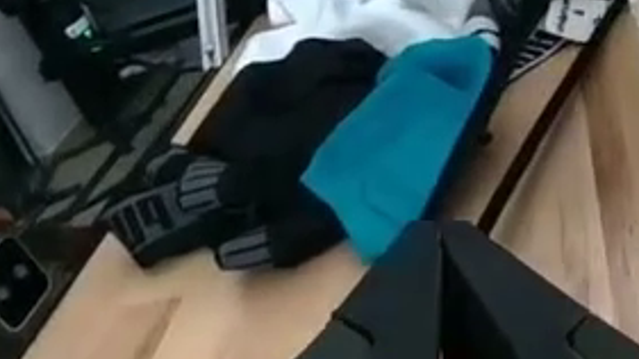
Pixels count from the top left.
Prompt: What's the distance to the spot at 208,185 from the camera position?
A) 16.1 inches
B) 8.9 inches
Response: A

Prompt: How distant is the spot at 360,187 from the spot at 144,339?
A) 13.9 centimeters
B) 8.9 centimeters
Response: A

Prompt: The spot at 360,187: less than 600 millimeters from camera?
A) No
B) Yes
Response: B

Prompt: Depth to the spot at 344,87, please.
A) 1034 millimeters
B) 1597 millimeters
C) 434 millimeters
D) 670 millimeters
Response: C

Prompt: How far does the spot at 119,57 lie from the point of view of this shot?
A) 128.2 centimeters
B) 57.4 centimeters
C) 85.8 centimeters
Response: C

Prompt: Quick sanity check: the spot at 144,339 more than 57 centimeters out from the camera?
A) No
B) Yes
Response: A

